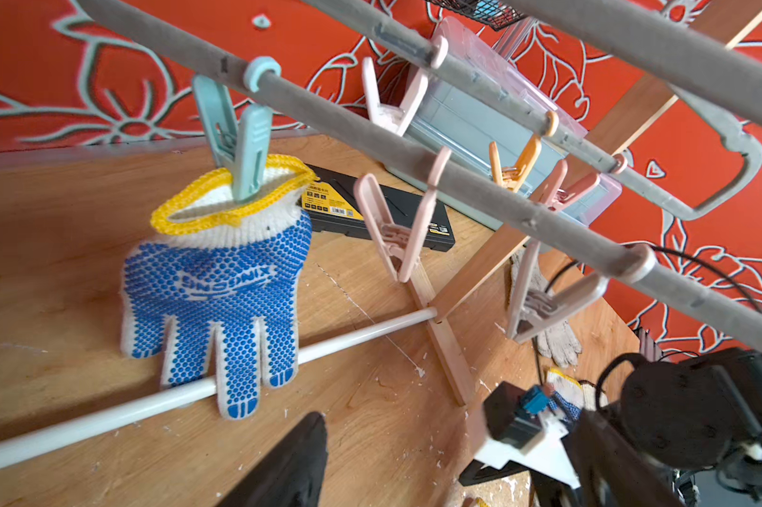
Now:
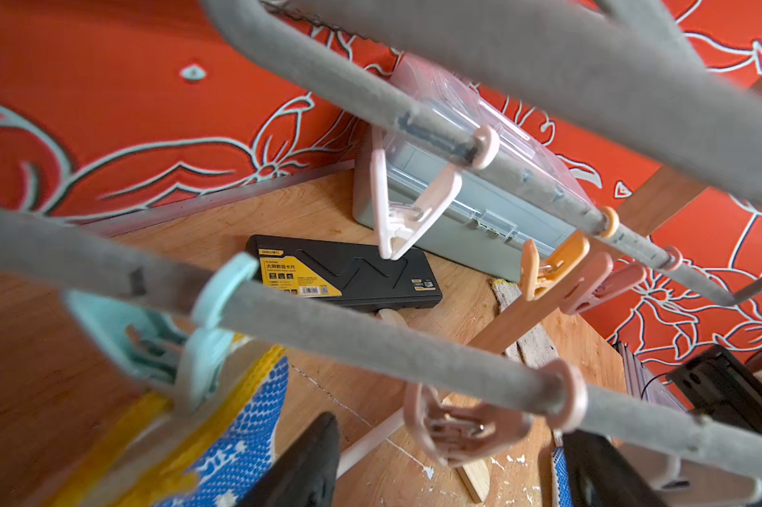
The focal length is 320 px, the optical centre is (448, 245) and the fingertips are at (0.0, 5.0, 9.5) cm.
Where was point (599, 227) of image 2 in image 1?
[544, 127]
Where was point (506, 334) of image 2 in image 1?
[494, 255]
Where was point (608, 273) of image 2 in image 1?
[563, 176]
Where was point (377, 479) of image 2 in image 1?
[376, 363]
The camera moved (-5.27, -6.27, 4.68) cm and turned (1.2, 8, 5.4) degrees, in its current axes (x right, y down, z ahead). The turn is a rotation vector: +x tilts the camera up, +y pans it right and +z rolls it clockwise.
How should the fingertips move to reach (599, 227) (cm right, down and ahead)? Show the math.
In image 1: (544, 127)
Lens distortion: small
Corrected for the turn = (544, 127) rotated by (-1.2, -8, -5.4) degrees = (486, 132)
Disparity in x = 486 - 599 = -113 px
Pixels from centre = 486 - 448 = 38 px
Depth = (focal length * move right - pixels from centre * move ahead) / disparity = (320 * (-5.27) - 38 * 4.68) / (-113) = (-1686.4 - 177.84) / (-113) = -1864.24 / (-113) = 16.5 cm
Right of the camera = (x - centre x) * depth / focal length = (599 - 448) * 16.5 / 320 = 7.8 cm
Down from the camera = (y - centre y) * depth / focal length = (227 - 245) * 16.5 / 320 = -0.9 cm
From the fingertips = (right, down, depth) - fingertips = (7.8, -0.9, 16.5) - (0.0, 5.0, 9.5) = (7.8, -5.9, 7.0) cm
Would closing now pinch that exact spot? no
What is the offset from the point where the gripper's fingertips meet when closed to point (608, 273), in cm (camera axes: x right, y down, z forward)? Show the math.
In image 1: (563, 176)
Lens distortion: small
Corrected for the turn = (563, 176) rotated by (-1.2, -8, -5.4) degrees = (508, 177)
Disparity in x = 508 - 608 = -100 px
Pixels from centre = 508 - 448 = 60 px
Depth = (focal length * move right - pixels from centre * move ahead) / disparity = (320 * (-5.27) - 60 * 4.68) / (-100) = (-1686.4 - 280.8) / (-100) = -1967.2 / (-100) = 19.7 cm
Right of the camera = (x - centre x) * depth / focal length = (608 - 448) * 19.7 / 320 = 9.8 cm
Down from the camera = (y - centre y) * depth / focal length = (273 - 245) * 19.7 / 320 = 1.7 cm
From the fingertips = (right, down, depth) - fingertips = (9.8, 1.7, 19.7) - (0.0, 5.0, 9.5) = (9.8, -3.3, 10.2) cm
Would closing now pinch that exact spot? no
